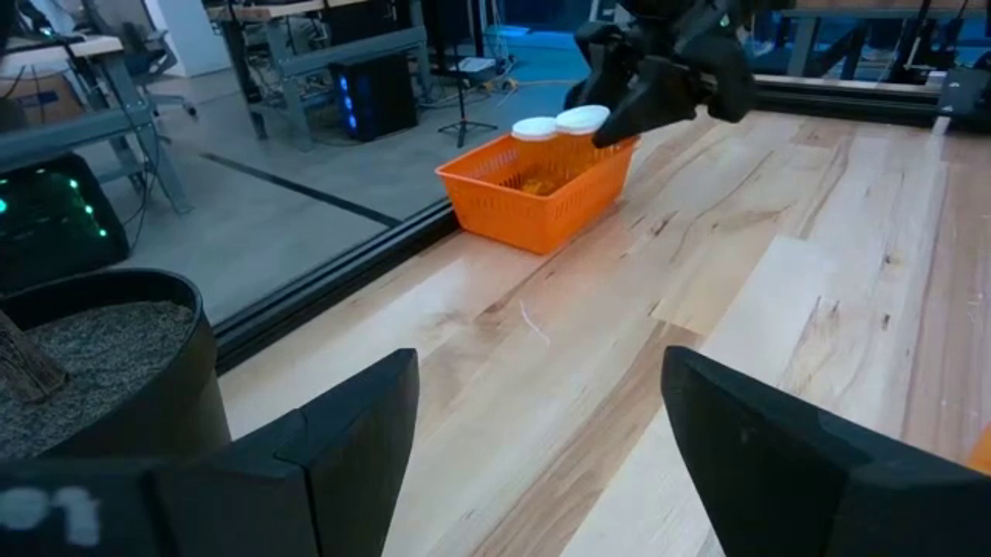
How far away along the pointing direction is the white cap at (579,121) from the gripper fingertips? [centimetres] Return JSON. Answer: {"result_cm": 33.2}
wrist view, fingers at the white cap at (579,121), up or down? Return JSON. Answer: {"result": "up"}
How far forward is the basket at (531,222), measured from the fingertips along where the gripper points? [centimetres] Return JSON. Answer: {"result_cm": 27.0}
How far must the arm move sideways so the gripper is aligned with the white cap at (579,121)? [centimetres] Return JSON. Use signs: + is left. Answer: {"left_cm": -5.4}
